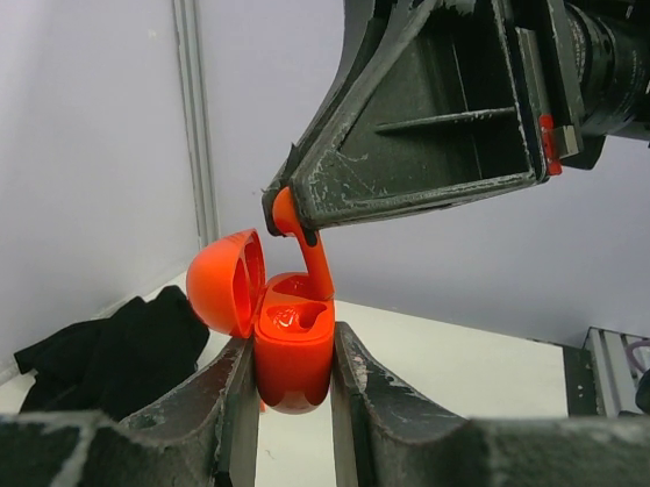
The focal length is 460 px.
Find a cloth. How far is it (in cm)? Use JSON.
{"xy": [113, 365], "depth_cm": 53.6}
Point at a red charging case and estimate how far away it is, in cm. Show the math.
Location: (288, 313)
Opposite edges: (230, 235), (330, 369)
Size in the image = √((330 − 230)² + (369 − 235)²) = 167 px
Physical size ≈ 4.5 cm
Distance = focal length × physical size ÷ size in the image = 460 × 4.5 ÷ 167 = 12.4 cm
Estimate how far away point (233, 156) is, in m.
0.891
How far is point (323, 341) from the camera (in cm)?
11.1
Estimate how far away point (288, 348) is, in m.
0.108
